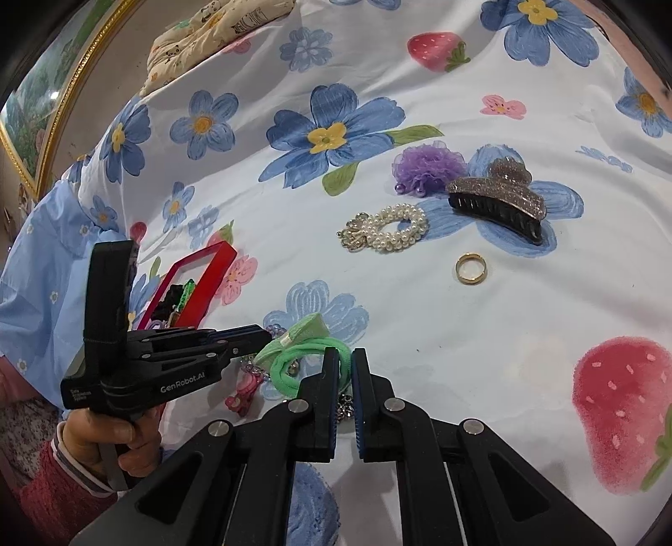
1. In this picture, how far from the camera is the purple scrunchie at column 429, row 166? Reply in plain English.
The purple scrunchie at column 429, row 166 sits about 22.8 centimeters away.
2. How much distance lies between the bow at column 309, row 366 and the purple scrunchie at column 429, row 166, point to point? Reply in plain English.
That's roughly 21.4 centimeters.
3. In three-dimensional space, how far apart are the spot at pixel column 481, row 192 and the spot at pixel column 168, row 240? Reply in plain English.
Somewhere around 65.2 centimeters.
4. Camera-to-spot at pixel column 171, row 395 range? Reply in plain English.
About 11.7 centimeters from the camera.
5. Is it the case that the spot at pixel column 481, row 192 is closer to the camera than the spot at pixel column 489, row 347? Yes or no?
no
6. Let me know the depth of the bow at column 309, row 366. Reply in plain English.
17.0 centimeters or so.
7. how far away is the spot at pixel column 465, row 195 from the camera in this shot
Reply in plain English.
The depth is 18.6 centimeters.
